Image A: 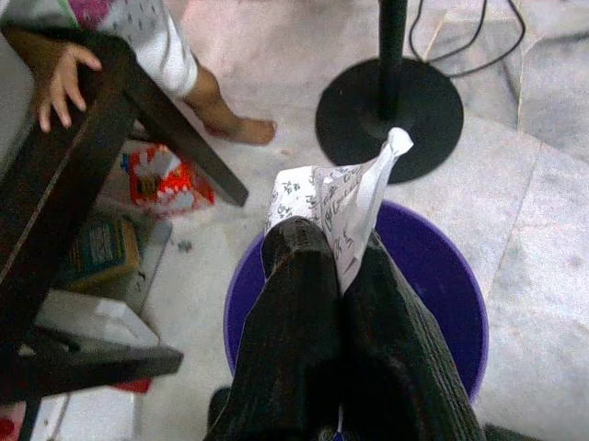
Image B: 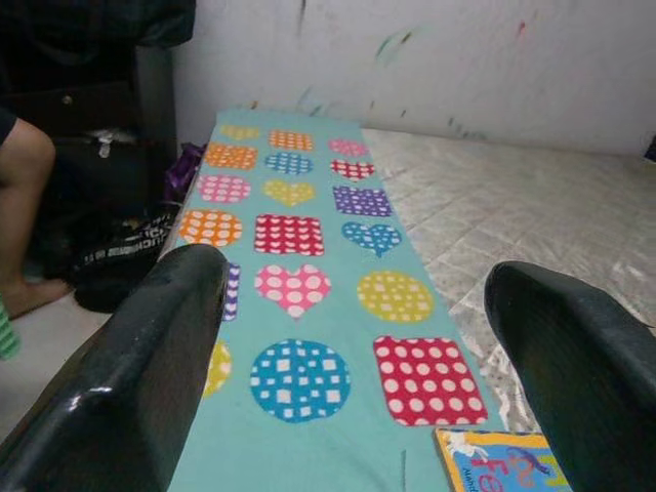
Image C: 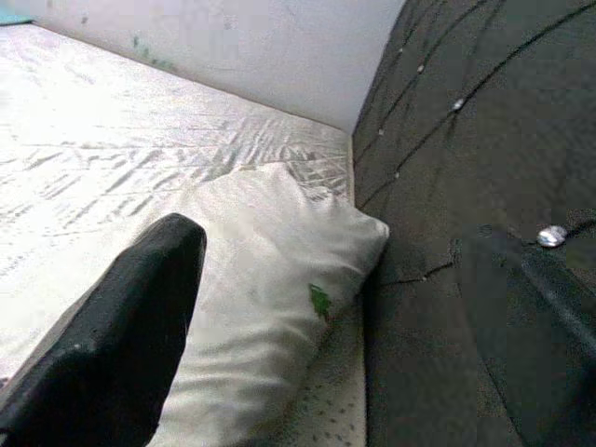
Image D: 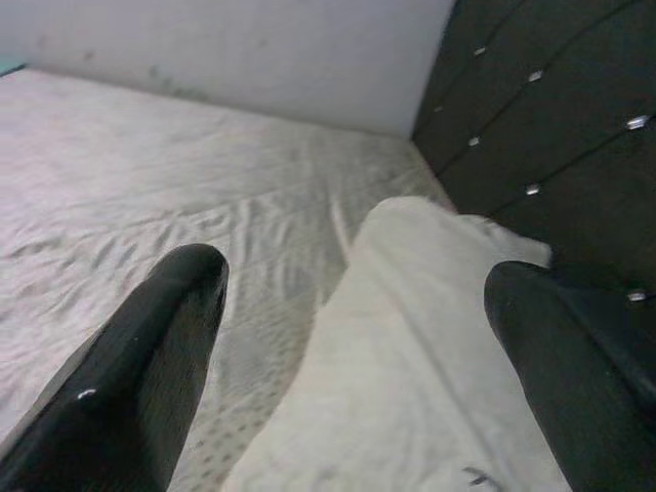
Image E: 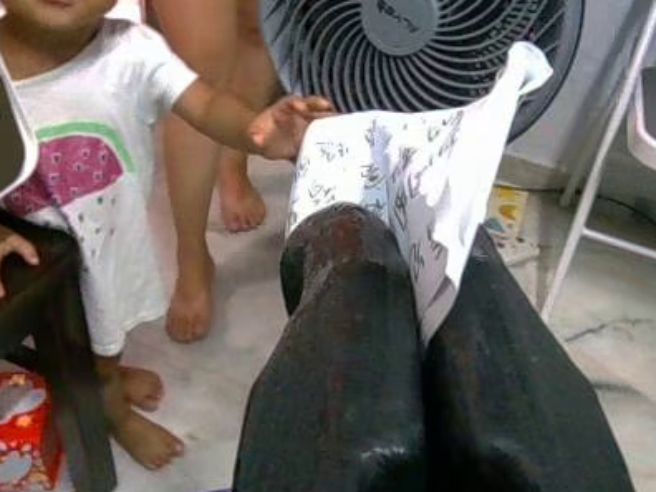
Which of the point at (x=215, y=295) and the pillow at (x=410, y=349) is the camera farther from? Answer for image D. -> the pillow at (x=410, y=349)
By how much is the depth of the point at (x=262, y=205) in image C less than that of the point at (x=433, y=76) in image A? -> 0.216 m
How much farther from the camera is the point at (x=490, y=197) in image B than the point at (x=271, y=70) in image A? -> 0.260 m
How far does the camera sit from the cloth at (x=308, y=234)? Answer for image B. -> 0.827 m
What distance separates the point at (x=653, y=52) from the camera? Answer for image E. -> 1.203 m
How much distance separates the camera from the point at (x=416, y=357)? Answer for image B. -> 0.603 m
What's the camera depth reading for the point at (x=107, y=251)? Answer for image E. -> 0.687 m
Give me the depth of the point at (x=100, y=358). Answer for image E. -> 0.825 m
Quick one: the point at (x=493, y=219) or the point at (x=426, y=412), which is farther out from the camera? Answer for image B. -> the point at (x=493, y=219)
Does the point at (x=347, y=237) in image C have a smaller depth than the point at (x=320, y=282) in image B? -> yes
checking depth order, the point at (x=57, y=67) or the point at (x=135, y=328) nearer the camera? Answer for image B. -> the point at (x=135, y=328)
